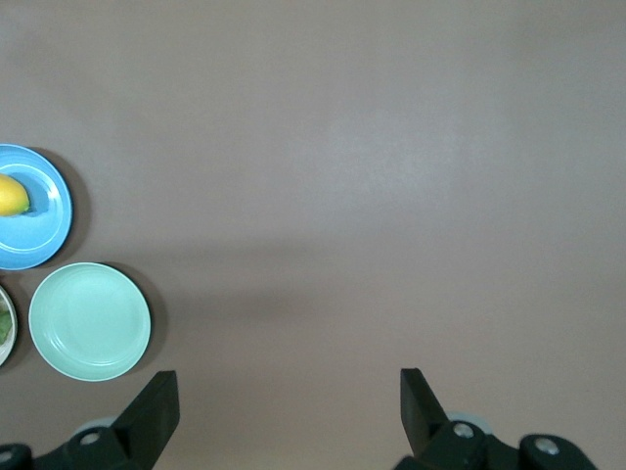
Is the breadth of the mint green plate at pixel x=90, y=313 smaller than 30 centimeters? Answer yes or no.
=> Yes
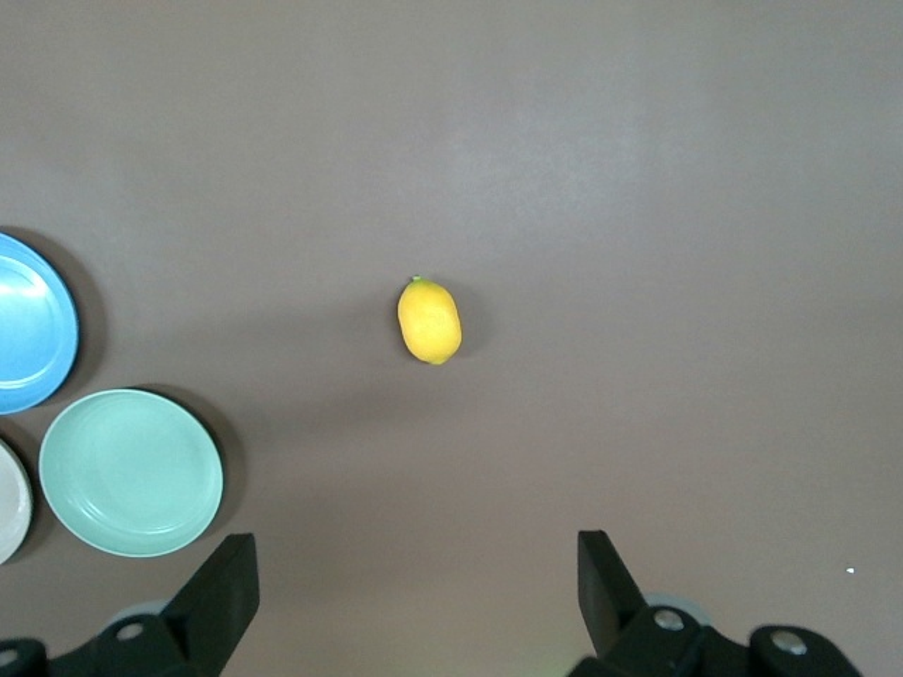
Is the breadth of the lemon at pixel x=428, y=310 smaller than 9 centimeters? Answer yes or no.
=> Yes
